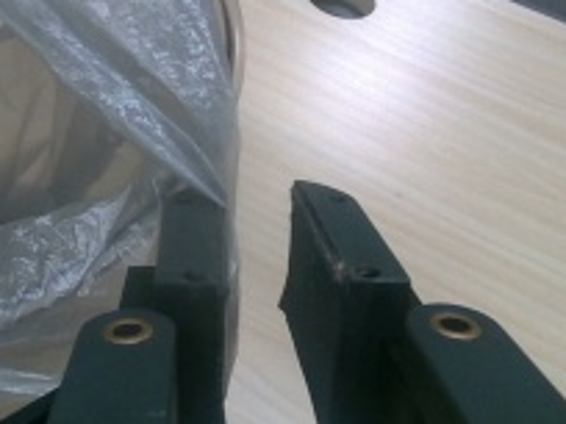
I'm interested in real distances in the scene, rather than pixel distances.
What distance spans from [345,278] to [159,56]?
9.7 cm

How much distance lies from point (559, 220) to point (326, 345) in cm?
29.7

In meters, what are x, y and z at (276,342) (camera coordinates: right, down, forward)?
(-0.004, 0.056, 0.264)

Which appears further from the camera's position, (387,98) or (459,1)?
(459,1)

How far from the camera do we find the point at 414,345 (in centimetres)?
7.2

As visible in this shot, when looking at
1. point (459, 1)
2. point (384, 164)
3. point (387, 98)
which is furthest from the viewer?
point (459, 1)

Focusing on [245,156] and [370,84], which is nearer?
[245,156]

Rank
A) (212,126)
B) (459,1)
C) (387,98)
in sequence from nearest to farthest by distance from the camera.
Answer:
(212,126) → (387,98) → (459,1)

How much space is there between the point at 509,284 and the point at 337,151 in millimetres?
109

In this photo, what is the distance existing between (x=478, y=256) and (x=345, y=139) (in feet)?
0.304

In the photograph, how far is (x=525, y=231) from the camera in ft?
1.103

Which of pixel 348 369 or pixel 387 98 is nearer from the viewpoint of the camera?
pixel 348 369

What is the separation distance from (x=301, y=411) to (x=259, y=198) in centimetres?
10.7

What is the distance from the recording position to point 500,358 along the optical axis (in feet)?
0.226

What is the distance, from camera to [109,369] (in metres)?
0.062

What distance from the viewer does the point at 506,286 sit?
12.27 inches

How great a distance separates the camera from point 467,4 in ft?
1.500

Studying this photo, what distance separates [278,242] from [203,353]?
0.216 m

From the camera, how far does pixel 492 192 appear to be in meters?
0.348

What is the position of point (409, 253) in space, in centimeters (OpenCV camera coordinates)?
(6.1, 2.0, 31.0)

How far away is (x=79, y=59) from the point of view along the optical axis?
0.496 ft

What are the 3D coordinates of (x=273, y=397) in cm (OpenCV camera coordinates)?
(-0.5, 7.6, 25.0)

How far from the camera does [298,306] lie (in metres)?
0.101
